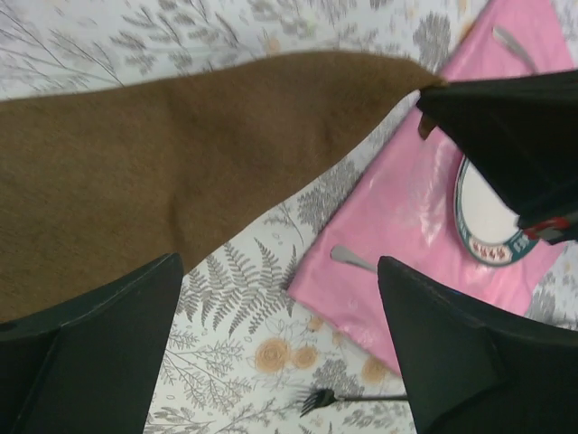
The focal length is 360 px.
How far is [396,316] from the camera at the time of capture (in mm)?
125

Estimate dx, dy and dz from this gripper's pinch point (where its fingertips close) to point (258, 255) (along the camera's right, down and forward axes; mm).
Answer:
(-21, 16, 200)

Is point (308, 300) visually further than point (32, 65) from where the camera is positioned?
Yes

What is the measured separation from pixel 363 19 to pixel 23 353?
39.1cm

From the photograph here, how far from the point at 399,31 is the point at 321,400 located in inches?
16.50

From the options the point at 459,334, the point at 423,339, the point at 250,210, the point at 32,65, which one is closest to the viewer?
the point at 459,334

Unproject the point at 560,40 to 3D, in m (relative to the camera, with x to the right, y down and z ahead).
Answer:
(0.372, -0.240, 0.468)

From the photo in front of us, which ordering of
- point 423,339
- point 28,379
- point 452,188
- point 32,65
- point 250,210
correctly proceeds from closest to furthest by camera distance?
point 28,379 < point 423,339 < point 32,65 < point 250,210 < point 452,188

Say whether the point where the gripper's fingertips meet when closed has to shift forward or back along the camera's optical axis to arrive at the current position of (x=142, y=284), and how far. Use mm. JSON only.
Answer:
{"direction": "back", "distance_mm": 42}

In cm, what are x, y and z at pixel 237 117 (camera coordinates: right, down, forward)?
(-3.6, -8.5, 29.2)

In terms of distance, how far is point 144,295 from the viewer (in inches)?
4.29

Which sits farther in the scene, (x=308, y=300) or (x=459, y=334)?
(x=308, y=300)

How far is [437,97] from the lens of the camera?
18.7 centimetres

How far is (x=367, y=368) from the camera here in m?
0.431

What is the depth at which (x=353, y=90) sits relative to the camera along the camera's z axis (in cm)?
21.3

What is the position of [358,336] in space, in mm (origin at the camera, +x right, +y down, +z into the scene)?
(85, 130, 395)

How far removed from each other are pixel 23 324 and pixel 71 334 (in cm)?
1.3

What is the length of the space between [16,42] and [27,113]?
48 millimetres

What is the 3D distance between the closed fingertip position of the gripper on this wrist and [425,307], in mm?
66

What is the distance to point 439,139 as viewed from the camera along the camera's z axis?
1.347 ft

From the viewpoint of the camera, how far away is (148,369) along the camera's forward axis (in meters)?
0.114

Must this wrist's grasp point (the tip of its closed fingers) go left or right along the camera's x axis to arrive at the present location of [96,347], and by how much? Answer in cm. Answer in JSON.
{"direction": "left", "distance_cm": 4.2}

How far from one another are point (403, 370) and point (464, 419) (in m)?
0.040

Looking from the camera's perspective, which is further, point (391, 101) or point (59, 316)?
point (391, 101)

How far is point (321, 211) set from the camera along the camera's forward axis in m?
0.369

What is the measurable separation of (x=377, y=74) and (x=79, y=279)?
27.1 centimetres

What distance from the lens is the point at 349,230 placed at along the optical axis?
38.1 centimetres
